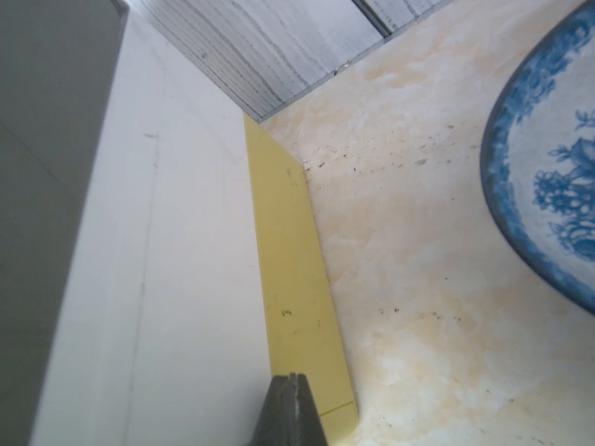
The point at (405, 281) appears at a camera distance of 0.150 meters.
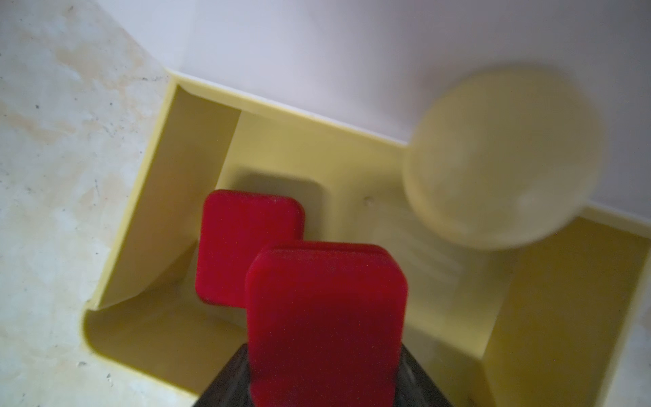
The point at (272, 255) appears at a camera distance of 0.068 meters.
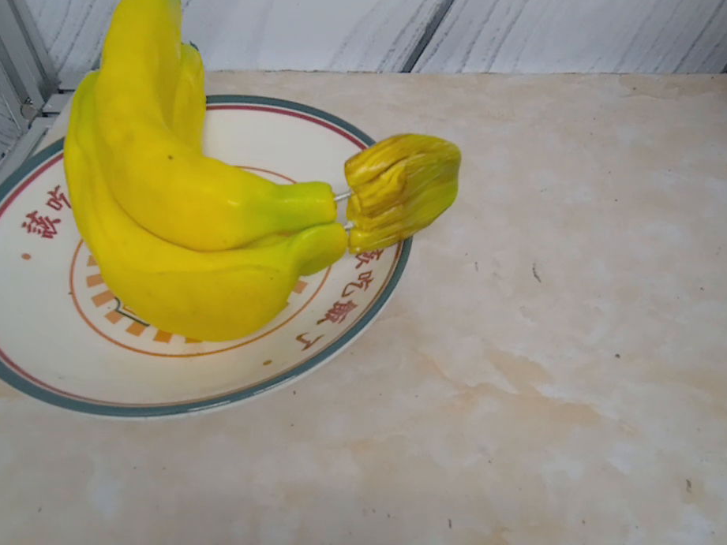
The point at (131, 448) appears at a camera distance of 0.185 meters.
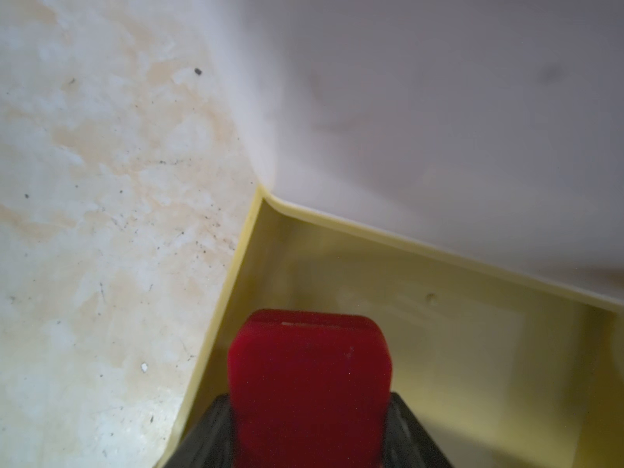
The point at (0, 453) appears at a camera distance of 0.125 meters.
